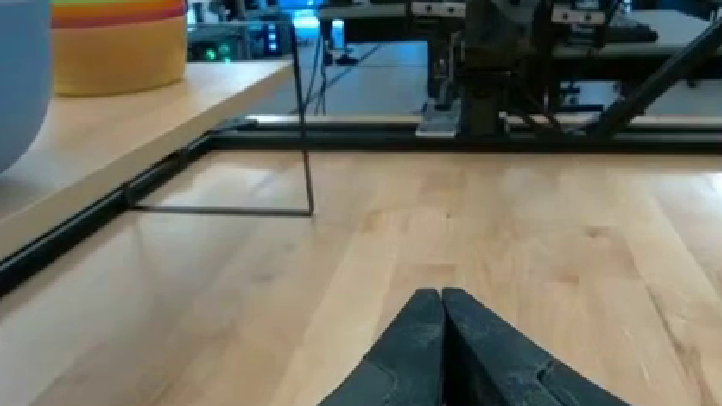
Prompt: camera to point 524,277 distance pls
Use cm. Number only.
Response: 42.0

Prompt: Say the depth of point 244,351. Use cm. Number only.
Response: 36.4

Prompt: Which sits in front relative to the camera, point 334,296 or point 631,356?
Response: point 631,356

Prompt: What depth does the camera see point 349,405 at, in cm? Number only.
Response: 6.2

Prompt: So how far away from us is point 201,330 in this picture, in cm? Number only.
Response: 38.8

